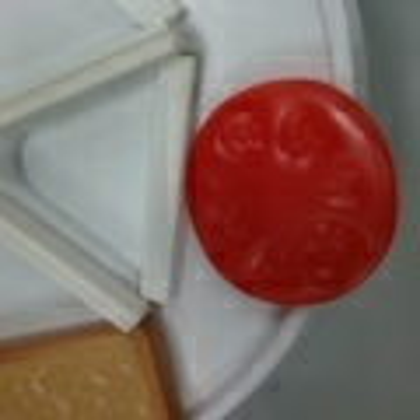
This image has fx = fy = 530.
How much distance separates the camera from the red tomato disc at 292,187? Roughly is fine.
0.16m

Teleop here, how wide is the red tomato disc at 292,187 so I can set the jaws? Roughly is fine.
0.06m

